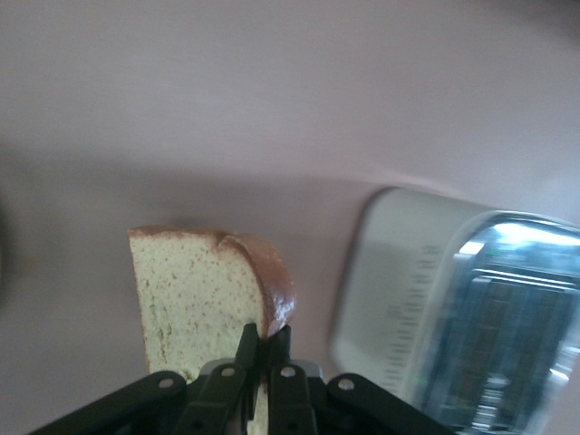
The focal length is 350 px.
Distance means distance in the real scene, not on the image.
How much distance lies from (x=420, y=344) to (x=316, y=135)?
241 mm

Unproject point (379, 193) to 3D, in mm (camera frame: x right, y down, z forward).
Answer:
(107, -31, 432)

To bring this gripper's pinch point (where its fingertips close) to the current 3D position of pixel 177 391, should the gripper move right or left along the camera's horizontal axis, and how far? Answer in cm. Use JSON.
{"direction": "left", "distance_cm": 2.5}

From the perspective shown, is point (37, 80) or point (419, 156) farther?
point (419, 156)

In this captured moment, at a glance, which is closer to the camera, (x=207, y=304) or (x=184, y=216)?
(x=207, y=304)

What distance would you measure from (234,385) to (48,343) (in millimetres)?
366

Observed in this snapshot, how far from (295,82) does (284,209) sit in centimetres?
14.1

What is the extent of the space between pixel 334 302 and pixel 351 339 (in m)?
0.07

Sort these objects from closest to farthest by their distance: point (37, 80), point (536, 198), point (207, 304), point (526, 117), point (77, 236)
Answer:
1. point (207, 304)
2. point (37, 80)
3. point (77, 236)
4. point (526, 117)
5. point (536, 198)

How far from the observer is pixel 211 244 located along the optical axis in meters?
0.17

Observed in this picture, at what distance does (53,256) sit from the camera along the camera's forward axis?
356 mm

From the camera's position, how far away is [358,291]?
1.285 ft

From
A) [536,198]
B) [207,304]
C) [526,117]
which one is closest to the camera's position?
[207,304]

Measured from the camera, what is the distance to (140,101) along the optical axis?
1.135ft

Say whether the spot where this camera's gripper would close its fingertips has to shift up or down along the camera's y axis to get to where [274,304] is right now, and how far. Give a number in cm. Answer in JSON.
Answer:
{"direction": "up", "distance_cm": 2.4}

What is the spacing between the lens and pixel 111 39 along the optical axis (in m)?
0.33

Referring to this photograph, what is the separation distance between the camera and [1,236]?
34.1 cm

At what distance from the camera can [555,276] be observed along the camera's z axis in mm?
291

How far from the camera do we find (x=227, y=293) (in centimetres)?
15.9

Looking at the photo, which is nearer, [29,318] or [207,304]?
[207,304]

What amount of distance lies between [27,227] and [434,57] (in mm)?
481

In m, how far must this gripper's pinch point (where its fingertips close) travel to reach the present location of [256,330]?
0.02

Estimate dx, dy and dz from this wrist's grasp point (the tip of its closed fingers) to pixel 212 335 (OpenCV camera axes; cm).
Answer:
(-2.7, -0.4, 0.2)

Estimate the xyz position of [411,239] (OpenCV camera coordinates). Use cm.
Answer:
(10.9, 1.9, 31.8)

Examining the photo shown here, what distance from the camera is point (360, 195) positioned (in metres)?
0.43

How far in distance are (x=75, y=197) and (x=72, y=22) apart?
162 millimetres

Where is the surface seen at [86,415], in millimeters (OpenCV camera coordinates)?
(-57, 54, 96)
